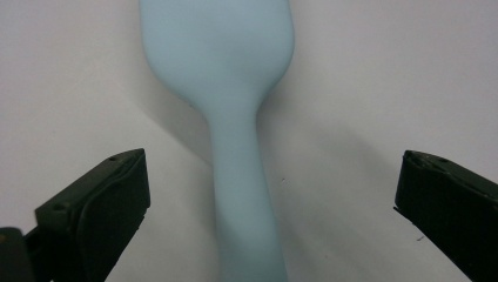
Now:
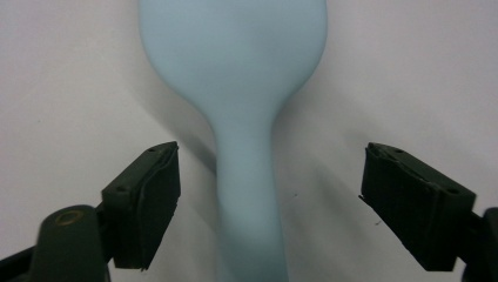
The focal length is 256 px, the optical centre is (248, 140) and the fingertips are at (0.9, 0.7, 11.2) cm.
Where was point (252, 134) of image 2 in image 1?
[240, 123]
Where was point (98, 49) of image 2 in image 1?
[104, 68]
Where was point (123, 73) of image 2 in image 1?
[127, 87]
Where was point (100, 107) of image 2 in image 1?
[108, 117]
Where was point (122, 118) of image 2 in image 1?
[128, 124]
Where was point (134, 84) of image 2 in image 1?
[137, 95]
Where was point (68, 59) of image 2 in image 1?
[79, 78]
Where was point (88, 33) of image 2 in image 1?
[95, 55]
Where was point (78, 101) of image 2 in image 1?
[88, 113]
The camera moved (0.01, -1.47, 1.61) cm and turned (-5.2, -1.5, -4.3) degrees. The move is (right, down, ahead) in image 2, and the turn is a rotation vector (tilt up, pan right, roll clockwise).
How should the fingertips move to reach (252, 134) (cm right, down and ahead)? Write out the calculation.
Same point in image 1: (240, 123)
Lens distortion: small
Corrected for the turn = (240, 123) rotated by (5.2, 1.5, 4.3) degrees = (249, 99)
Disparity in y = 99 − 134 = -35 px
Pixels from centre = 99 − 140 = -41 px
Depth = (focal length × move down − pixels from centre × move ahead) / disparity = (256 × (-1.47) − (-41) × 1.61) / (-35) = (-376.32 − (-66.01)) / (-35) = -310.31 / (-35) = 8.9 cm
Right of the camera = (x − centre x) × depth / focal length = (252 − 248) × 8.9 / 256 = 0.1 cm
Down from the camera = (y − centre y) × depth / focal length = (134 − 140) × 8.9 / 256 = -0.2 cm
From the fingertips = (right, down, depth) − fingertips = (0.1, -0.2, 8.9) − (0.9, 0.7, 11.2) = (-0.8, -0.9, -2.3) cm
Between the fingers? maybe
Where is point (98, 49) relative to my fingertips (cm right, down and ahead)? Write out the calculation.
Same point in image 1: (104, 68)
Lens distortion: small
Corrected for the turn = (104, 68) rotated by (5.2, 1.5, 4.3) degrees = (115, 33)
Disparity in x = 115 − 98 = 17 px
Pixels from centre = 115 − 248 = -133 px
Depth = (focal length × move right − pixels from centre × move ahead) / disparity = (256 × 0.01 − (-133) × 1.61) / 17 = (2.56 − (-214.13)) / 17 = 216.69 / 17 = 12.7 cm
Right of the camera = (x − centre x) × depth / focal length = (98 − 248) × 12.7 / 256 = -7.4 cm
Down from the camera = (y − centre y) × depth / focal length = (49 − 140) × 12.7 / 256 = -4.5 cm
From the fingertips = (right, down, depth) − fingertips = (-7.4, -4.5, 12.7) − (0.9, 0.7, 11.2) = (-8.3, -5.2, 1.5) cm
Between the fingers? no
